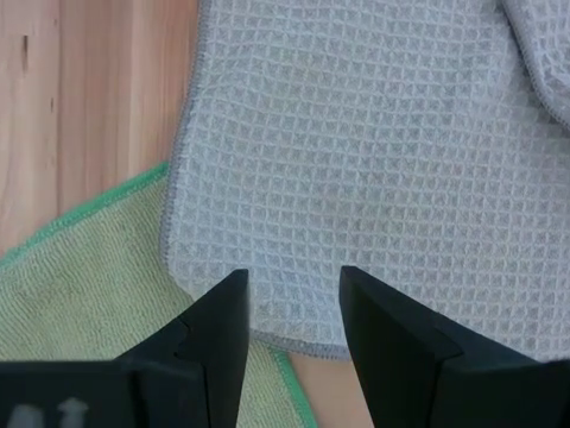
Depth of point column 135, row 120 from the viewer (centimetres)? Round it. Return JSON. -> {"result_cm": 18}
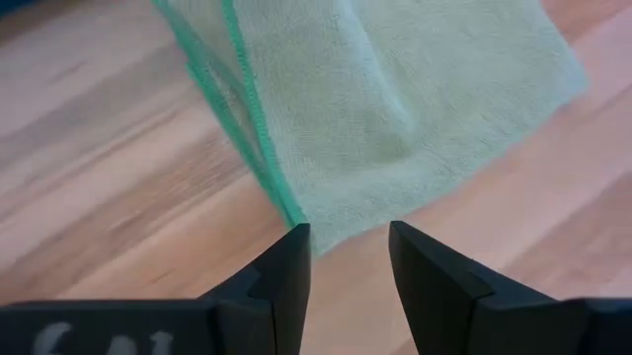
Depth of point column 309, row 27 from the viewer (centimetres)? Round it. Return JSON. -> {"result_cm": 18}
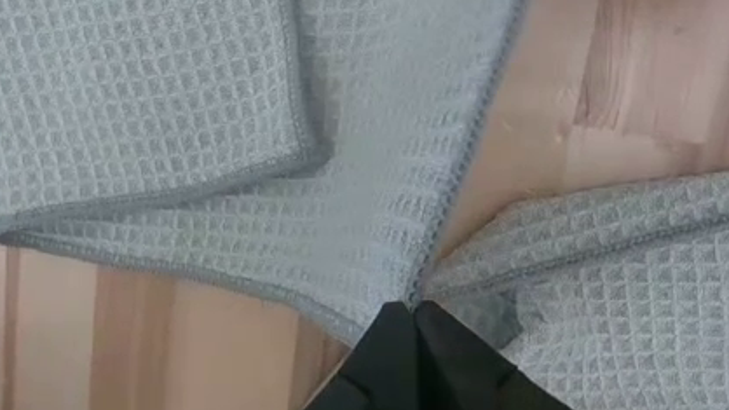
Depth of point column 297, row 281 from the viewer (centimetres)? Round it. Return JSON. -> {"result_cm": 22}
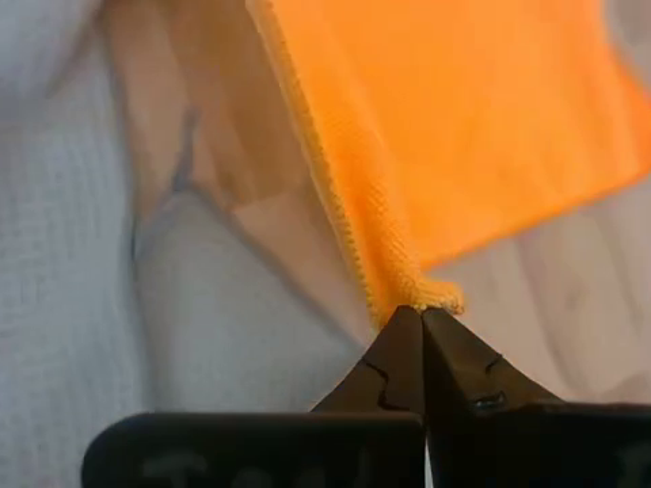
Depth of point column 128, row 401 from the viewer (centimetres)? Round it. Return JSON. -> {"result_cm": 20}
